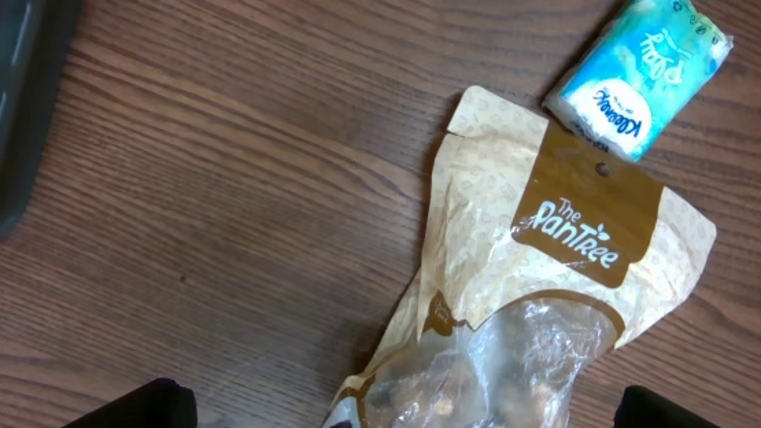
wrist cam: the tissue pack at (641, 69) above or below the jaws' center line, how far
Use meters.
up by 0.06 m
Please say whether the tissue pack at (641, 69) lies to the right of the robot's hand. (yes/no)
yes
After going 0.062 m forward, am I still short of the tissue pack at (641, 69)? (yes/no)
yes
